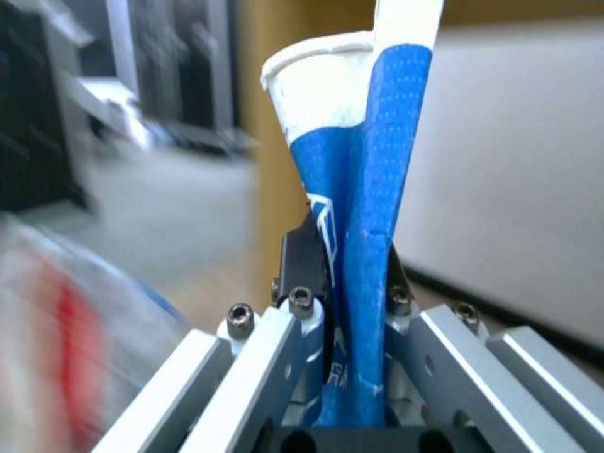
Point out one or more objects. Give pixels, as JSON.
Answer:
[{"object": "crushed blue-white carton", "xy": [365, 183]}]

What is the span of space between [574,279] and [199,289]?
3.387 ft

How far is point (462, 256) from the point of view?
948 mm

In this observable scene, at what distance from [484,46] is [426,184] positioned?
1.063 feet

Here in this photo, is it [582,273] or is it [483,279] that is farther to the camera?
[483,279]

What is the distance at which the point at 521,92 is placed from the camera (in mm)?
778

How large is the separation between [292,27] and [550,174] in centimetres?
72.0

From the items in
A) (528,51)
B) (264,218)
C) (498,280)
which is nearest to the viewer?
(264,218)

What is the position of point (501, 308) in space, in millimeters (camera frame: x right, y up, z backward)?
(592, -186, -899)

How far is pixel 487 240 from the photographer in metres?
0.89

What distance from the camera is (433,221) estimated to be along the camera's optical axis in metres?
0.99

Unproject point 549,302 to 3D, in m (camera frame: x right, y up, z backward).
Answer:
(0.675, -0.159, -0.823)

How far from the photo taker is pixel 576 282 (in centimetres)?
77.8

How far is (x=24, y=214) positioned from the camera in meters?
1.25

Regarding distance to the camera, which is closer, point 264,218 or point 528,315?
point 264,218

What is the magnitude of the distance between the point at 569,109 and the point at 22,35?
1766mm

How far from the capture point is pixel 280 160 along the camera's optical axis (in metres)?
0.54

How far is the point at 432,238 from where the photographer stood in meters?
1.00
